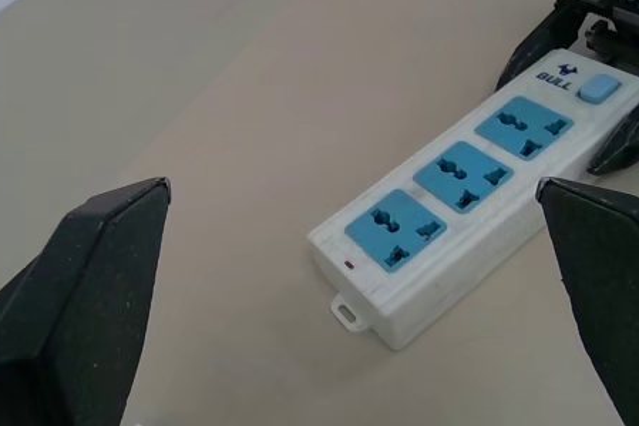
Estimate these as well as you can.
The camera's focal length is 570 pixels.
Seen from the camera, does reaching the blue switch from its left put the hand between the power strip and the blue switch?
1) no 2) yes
2
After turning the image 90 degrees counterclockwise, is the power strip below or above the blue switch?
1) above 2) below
2
